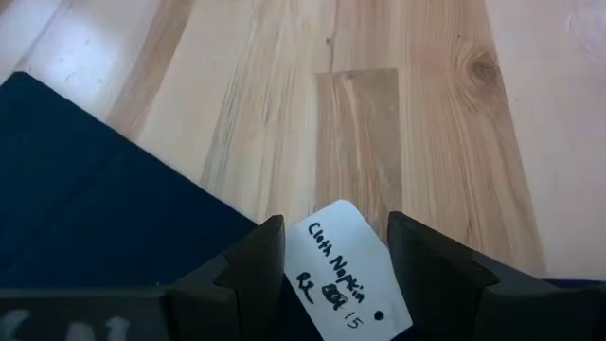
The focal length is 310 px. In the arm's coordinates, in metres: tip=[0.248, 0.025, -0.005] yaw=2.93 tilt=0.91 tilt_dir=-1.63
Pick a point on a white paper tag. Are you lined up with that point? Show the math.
White paper tag: pixel (345, 275)
Where the gripper would land if lowered vertically: (335, 230)
Gap right in the image ≈ 0.003 m
Gap up in the image ≈ -0.017 m
Image right, in the arm's axes = (cos(yaw), sin(yaw)) = (cos(2.93), sin(2.93)) = (-0.978, 0.210)
Image up, in the arm's axes = (-sin(yaw), cos(yaw)) = (-0.210, -0.978)
Move = gap right × image right + gap up × image up = 0.003 × (-0.978, 0.210) + (-0.017) × (-0.210, -0.978) = (0.001, 0.017) m
Target = tip + move = (0.248, 0.025) + (0.001, 0.017) = (0.249, 0.042) m
Distance to move = √(0.001² + 0.017²) = 0.017 m
Lined up (within 0.02 m)? 0.017 < 0.02, so yes
